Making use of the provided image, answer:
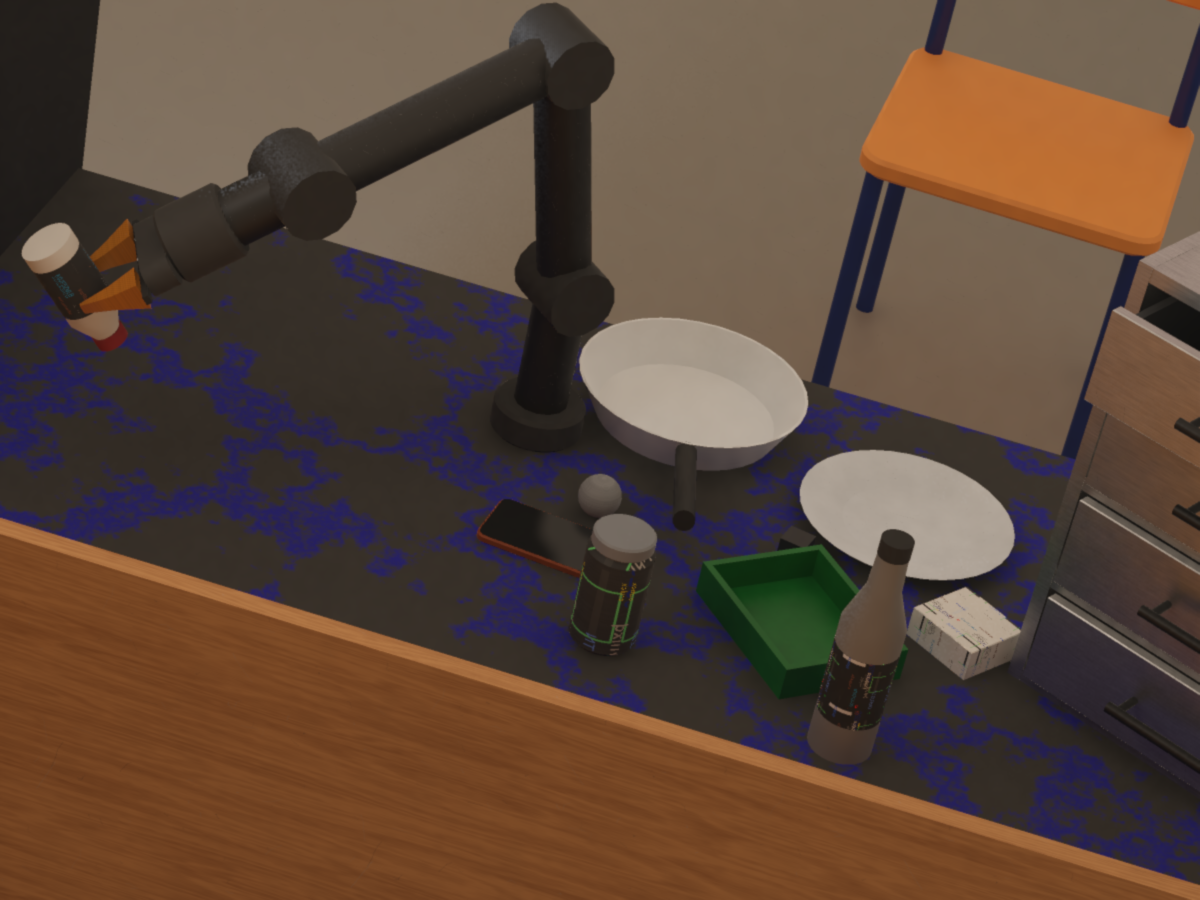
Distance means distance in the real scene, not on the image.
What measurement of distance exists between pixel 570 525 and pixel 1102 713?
54.0cm

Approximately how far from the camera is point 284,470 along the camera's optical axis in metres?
3.10

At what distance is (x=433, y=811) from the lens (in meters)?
2.57

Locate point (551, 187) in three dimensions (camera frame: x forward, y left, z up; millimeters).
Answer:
(3041, 46, 250)

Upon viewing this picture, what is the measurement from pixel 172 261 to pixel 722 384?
2.472 feet

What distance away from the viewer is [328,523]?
9.965ft

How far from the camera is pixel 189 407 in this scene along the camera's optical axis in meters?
3.16

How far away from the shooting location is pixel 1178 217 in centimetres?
551.3

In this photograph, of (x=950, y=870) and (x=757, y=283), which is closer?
(x=950, y=870)

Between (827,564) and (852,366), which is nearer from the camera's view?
(827,564)

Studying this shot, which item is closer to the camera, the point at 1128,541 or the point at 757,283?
the point at 1128,541

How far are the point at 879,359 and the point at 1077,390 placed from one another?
31.6 cm

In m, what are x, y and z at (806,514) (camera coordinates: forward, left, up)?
(3.164, -0.205, -0.064)

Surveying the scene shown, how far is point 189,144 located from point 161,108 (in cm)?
11.8

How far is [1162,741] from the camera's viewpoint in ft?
9.45

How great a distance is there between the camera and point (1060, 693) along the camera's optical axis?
298.7cm

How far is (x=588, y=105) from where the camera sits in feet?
9.84
